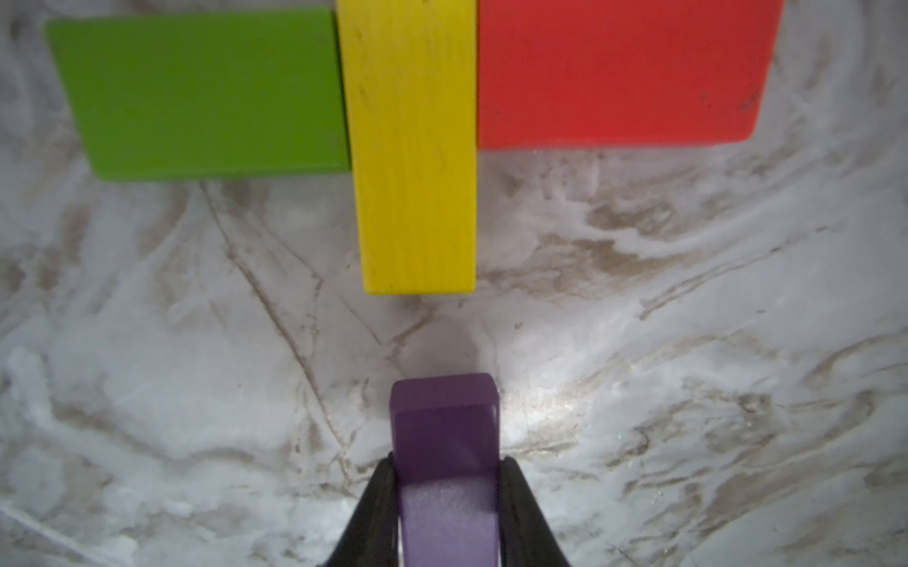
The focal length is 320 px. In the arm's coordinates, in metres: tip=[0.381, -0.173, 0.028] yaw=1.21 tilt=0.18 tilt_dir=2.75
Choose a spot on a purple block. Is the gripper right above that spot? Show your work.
Purple block: at (442, 417)
Going straight down, the gripper lands at: (448, 474)
Offset right in the picture ~ -0.001 m
Offset up in the picture ~ 0.022 m
Picture right, in the arm's axes = (cos(yaw), sin(yaw)) = (cos(1.21), sin(1.21)) = (0.353, 0.936)
Picture up, in the arm's axes = (-sin(yaw), cos(yaw)) = (-0.936, 0.353)
Move = offset right * picture right + offset up * picture up = -0.001 * (0.353, 0.936) + 0.022 * (-0.936, 0.353) = (-0.021, 0.007) m
Target = tip + move = (0.381, -0.173) + (-0.021, 0.007) = (0.360, -0.166) m
Length of the move = sqrt((-0.021)**2 + 0.007**2) = 0.022 m
Lined up (within 0.02 m)? 0.022 >= 0.02, so no
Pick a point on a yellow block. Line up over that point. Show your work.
Yellow block: at (415, 147)
Going straight down, the gripper lands at: (448, 474)
Offset right in the picture ~ -0.006 m
Offset up in the picture ~ 0.084 m
Picture right, in the arm's axes = (cos(yaw), sin(yaw)) = (cos(1.21), sin(1.21)) = (0.353, 0.936)
Picture up, in the arm's axes = (-sin(yaw), cos(yaw)) = (-0.936, 0.353)
Move = offset right * picture right + offset up * picture up = -0.006 * (0.353, 0.936) + 0.084 * (-0.936, 0.353) = (-0.081, 0.024) m
Target = tip + move = (0.381, -0.173) + (-0.081, 0.024) = (0.300, -0.149) m
Length of the move = sqrt((-0.081)**2 + 0.024**2) = 0.084 m
Lined up already (within 0.02 m)? 0.084 >= 0.02, so no
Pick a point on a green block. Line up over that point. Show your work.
Green block: at (206, 93)
Going straight down, the gripper lands at: (448, 474)
Offset right in the picture ~ -0.052 m
Offset up in the picture ~ 0.095 m
Picture right, in the arm's axes = (cos(yaw), sin(yaw)) = (cos(1.21), sin(1.21)) = (0.353, 0.936)
Picture up, in the arm's axes = (-sin(yaw), cos(yaw)) = (-0.936, 0.353)
Move = offset right * picture right + offset up * picture up = -0.052 * (0.353, 0.936) + 0.095 * (-0.936, 0.353) = (-0.107, -0.015) m
Target = tip + move = (0.381, -0.173) + (-0.107, -0.015) = (0.274, -0.188) m
Length of the move = sqrt((-0.107)**2 + (-0.015)**2) = 0.108 m
Lined up already (within 0.02 m)? 0.108 >= 0.02, so no
